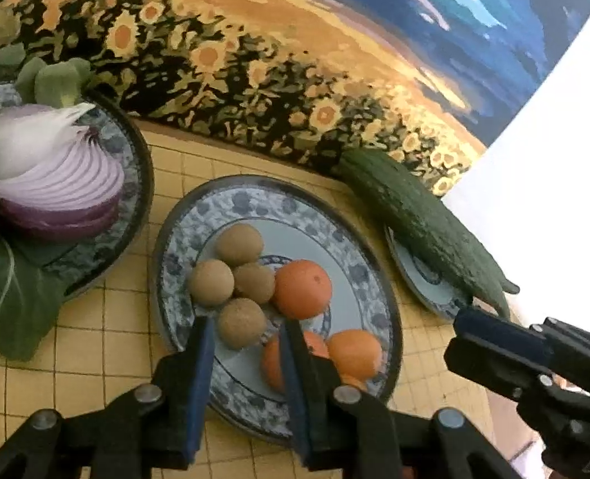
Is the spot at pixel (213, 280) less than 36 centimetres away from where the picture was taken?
yes
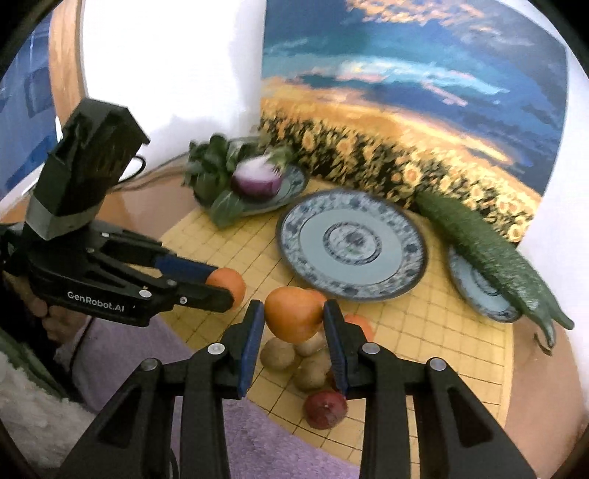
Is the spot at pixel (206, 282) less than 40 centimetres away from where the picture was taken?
yes
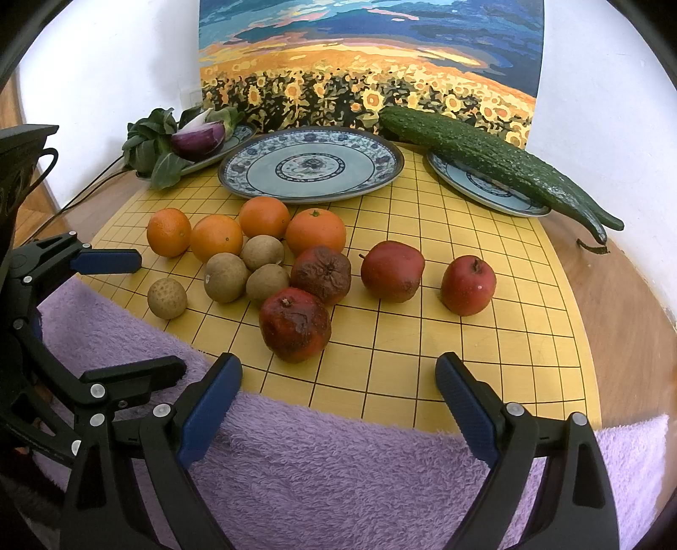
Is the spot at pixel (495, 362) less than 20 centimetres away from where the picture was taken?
yes
